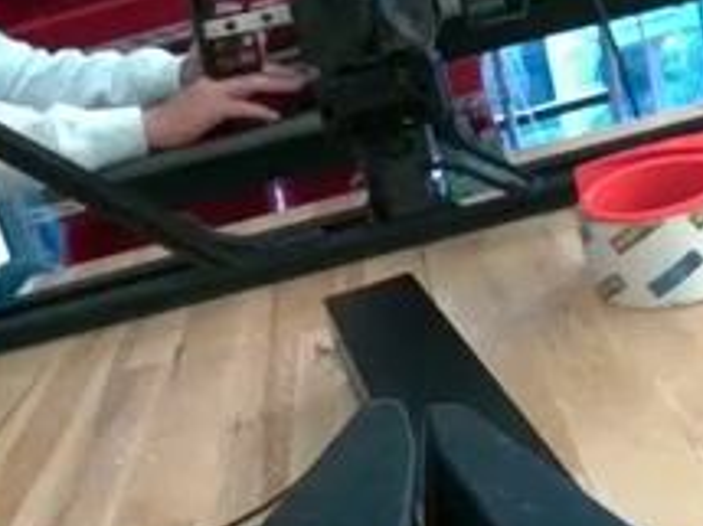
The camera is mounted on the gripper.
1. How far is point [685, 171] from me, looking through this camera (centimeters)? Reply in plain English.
From the viewpoint of this photo, point [685, 171] is 59.3 centimeters away.
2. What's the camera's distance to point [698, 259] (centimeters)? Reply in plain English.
Along the camera's viewing axis, point [698, 259] is 55.7 centimeters out.
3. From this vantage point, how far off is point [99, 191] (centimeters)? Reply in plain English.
The camera sees point [99, 191] at a depth of 74.7 centimeters.
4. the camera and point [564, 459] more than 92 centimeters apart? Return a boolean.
false
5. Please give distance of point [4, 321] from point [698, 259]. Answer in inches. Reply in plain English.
The distance separating point [4, 321] and point [698, 259] is roughly 19.8 inches.
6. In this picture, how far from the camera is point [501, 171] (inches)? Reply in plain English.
From where the picture was taken, point [501, 171] is about 30.4 inches away.
